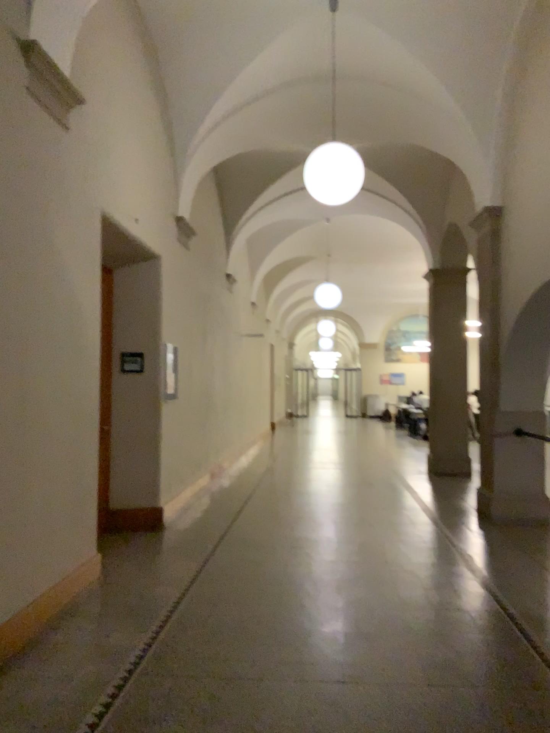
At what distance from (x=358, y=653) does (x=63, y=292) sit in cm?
271

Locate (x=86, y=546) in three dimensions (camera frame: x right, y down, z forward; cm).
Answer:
(-128, 128, 418)

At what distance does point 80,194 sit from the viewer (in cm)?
413

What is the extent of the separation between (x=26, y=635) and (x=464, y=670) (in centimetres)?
222

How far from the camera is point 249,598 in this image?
3.92m

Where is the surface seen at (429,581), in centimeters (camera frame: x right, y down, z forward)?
(109, 155, 428)

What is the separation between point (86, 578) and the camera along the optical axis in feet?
13.4

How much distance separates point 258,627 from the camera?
349 cm

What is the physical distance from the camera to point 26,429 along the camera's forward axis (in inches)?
133

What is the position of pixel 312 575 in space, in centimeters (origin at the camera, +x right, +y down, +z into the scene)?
(27, 155, 438)

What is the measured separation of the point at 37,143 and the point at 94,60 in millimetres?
1426

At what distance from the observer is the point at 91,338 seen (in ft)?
14.5

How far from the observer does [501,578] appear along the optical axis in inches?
171

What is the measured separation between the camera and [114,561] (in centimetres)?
470

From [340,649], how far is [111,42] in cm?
472

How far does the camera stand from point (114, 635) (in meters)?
3.37
